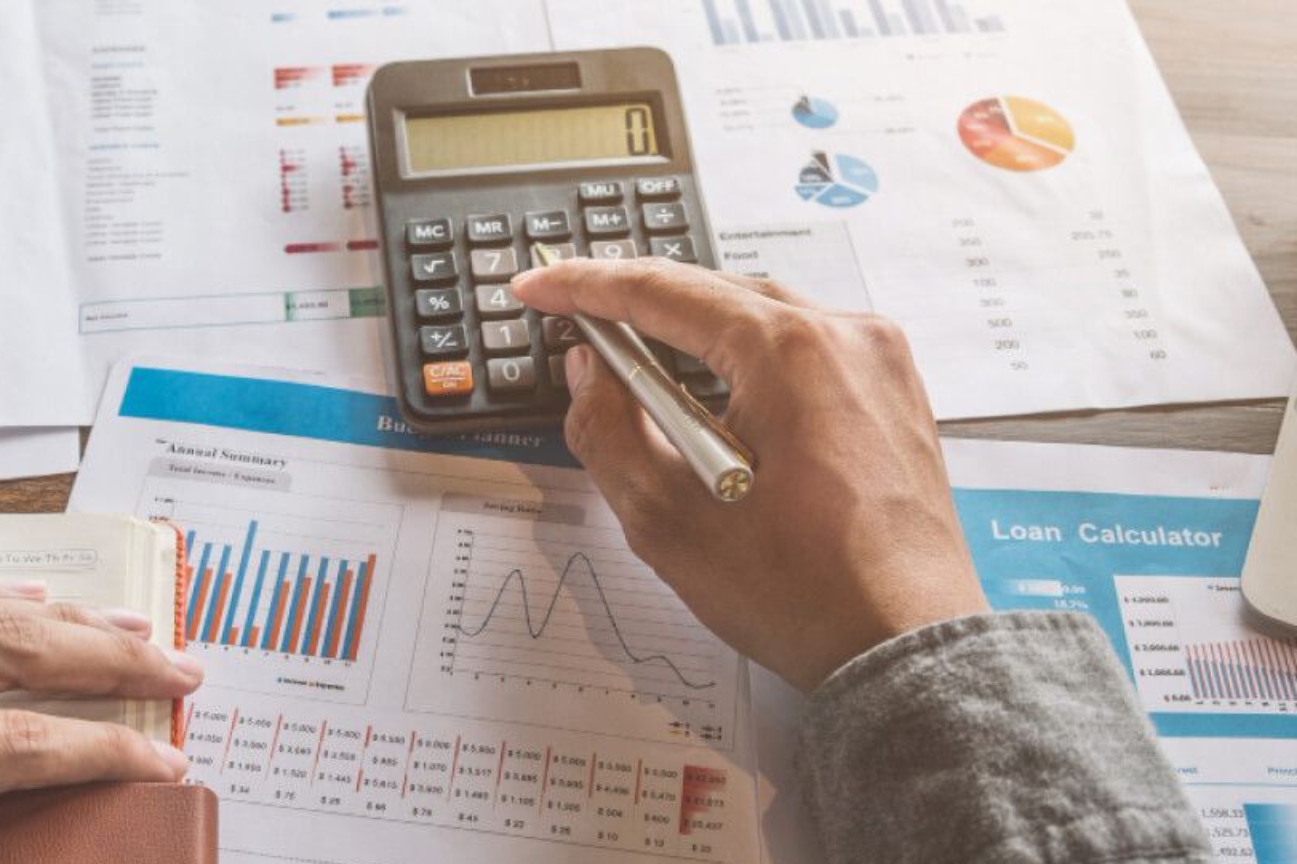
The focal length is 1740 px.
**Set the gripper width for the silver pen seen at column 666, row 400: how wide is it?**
Looks like 1.3 centimeters.

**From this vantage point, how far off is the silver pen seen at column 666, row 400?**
Its depth is about 51.5 centimeters.

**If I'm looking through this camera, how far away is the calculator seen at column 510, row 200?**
Looks like 59.9 centimeters.

